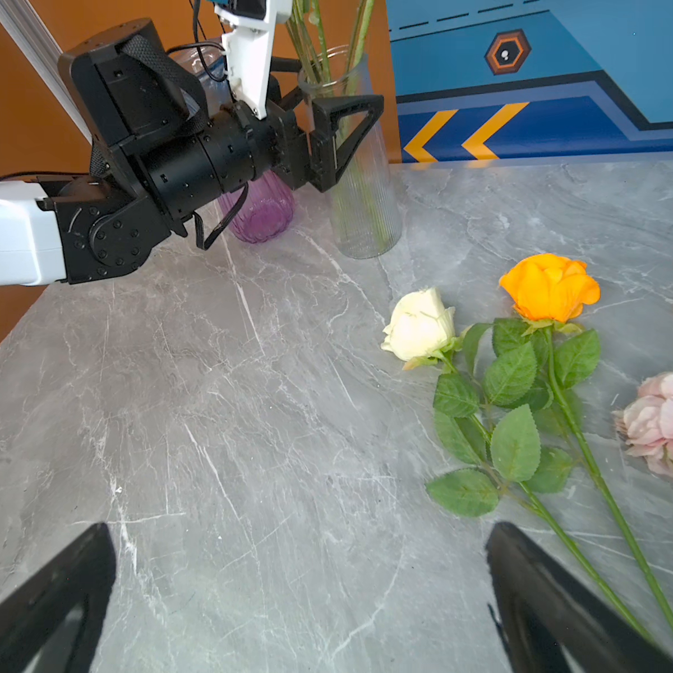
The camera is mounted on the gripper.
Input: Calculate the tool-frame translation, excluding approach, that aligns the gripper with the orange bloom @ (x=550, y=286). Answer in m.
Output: It's 0.224 m to the right and 0.033 m down.
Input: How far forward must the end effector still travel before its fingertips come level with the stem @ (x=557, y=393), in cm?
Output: About 18.7 cm along the axis.
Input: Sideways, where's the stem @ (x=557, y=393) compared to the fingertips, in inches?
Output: Close to 8.4 in to the right.
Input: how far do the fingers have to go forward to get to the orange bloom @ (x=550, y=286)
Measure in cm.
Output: Roughly 24.7 cm ahead of the tips.
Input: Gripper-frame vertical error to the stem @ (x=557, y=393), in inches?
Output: The up/down move of the end effector in its own frame that lines it up with the stem @ (x=557, y=393) is 3.8 in down.
